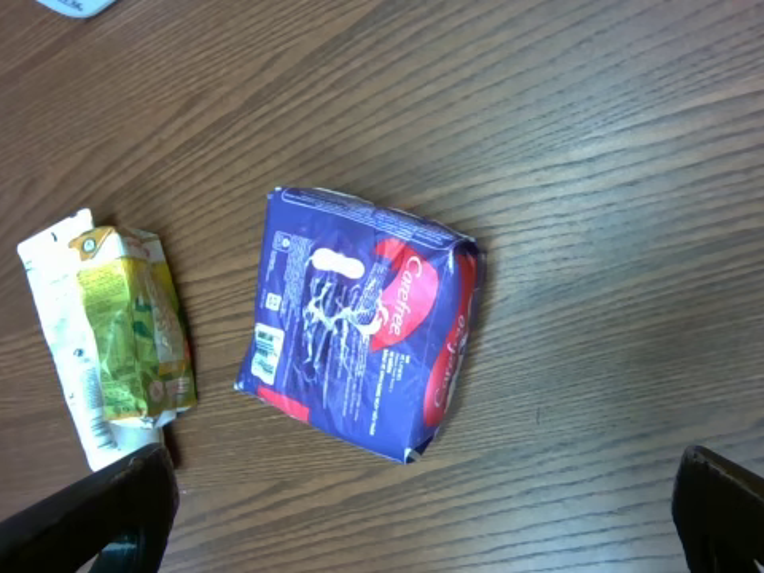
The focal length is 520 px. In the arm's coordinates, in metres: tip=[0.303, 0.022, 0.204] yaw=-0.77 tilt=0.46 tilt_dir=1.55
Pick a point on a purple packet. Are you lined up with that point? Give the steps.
Purple packet: pixel (371, 272)
Where the gripper would land: (542, 311)
Error right in the picture: about -0.081 m
Error up in the picture: about 0.025 m
Picture right, in the arm's axes = (cos(yaw), sin(yaw)) = (cos(-0.77), sin(-0.77)) = (0.718, -0.696)
Picture up, in the arm's axes = (-sin(yaw), cos(yaw)) = (0.696, 0.718)
Move = error right * picture right + error up * picture up = -0.081 * (0.718, -0.696) + 0.025 * (0.696, 0.718) = (-0.041, 0.074) m
Target = tip + move = (0.303, 0.022) + (-0.041, 0.074) = (0.262, 0.096) m
Distance to move = sqrt((-0.041)^2 + 0.074^2) = 0.085 m
Lined up (within 0.02 m)? 0.085 >= 0.02, so no
